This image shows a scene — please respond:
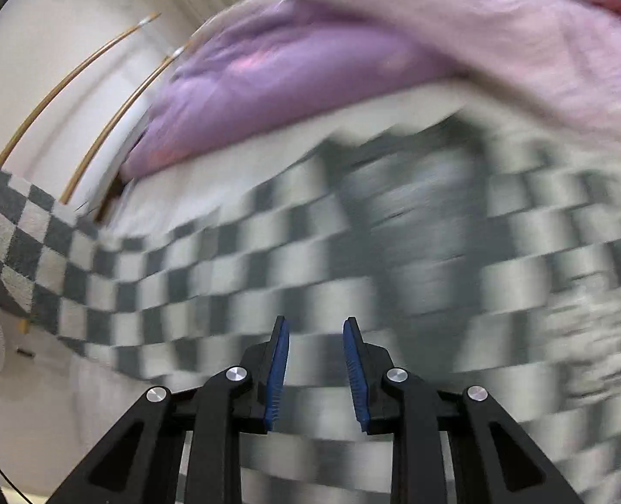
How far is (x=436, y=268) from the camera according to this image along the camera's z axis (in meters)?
0.224

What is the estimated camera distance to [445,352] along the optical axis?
0.185 metres

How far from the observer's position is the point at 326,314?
247 millimetres

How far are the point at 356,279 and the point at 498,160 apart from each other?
0.713ft

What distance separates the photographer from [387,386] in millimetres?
72

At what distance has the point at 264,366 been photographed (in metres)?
0.084

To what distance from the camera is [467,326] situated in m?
0.187

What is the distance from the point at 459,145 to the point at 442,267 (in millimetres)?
159

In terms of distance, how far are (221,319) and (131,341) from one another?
18.6 cm

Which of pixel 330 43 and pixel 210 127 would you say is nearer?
pixel 330 43

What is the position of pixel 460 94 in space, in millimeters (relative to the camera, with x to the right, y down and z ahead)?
(223, -238, 300)

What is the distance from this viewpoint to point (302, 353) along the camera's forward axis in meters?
0.238

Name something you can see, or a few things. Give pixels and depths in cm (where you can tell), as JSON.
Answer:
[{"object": "large grey-and-white checkered sweater", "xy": [270, 271], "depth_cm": 29.8}, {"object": "lifted sleeve", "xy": [15, 236]}]

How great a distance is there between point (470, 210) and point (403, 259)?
0.290ft

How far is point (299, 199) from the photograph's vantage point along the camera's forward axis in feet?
1.075

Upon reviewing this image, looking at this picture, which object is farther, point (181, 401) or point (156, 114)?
point (156, 114)

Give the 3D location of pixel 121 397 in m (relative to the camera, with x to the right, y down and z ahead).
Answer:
(-0.309, 0.234, 0.303)
